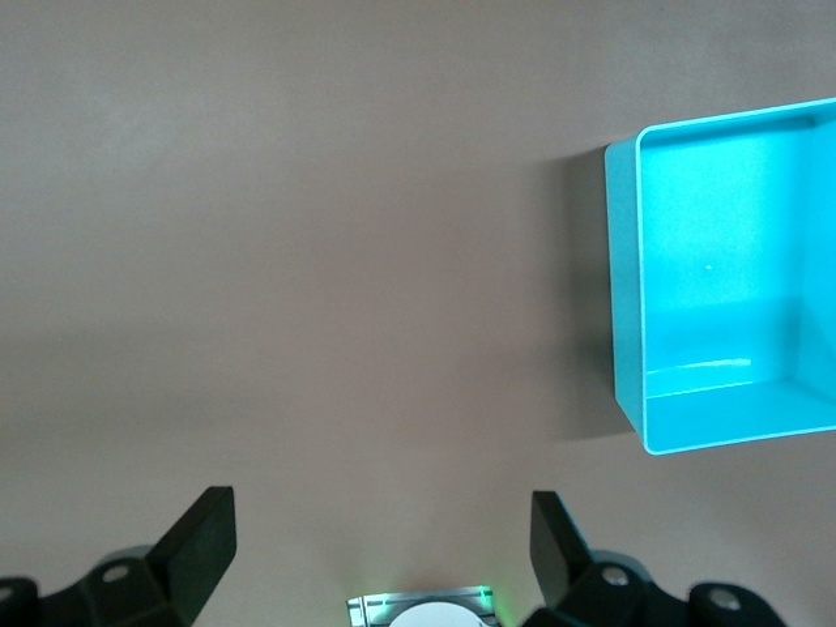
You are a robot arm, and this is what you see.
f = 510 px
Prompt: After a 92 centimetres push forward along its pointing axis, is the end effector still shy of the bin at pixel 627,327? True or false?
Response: false

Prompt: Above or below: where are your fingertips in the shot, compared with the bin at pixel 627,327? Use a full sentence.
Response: In the shot, the fingertips are below the bin at pixel 627,327.

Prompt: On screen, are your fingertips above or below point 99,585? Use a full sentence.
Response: The fingertips appear above point 99,585 in the photo.

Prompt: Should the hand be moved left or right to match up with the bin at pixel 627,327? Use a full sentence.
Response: Relative to the end effector, the bin at pixel 627,327 falls on the right.

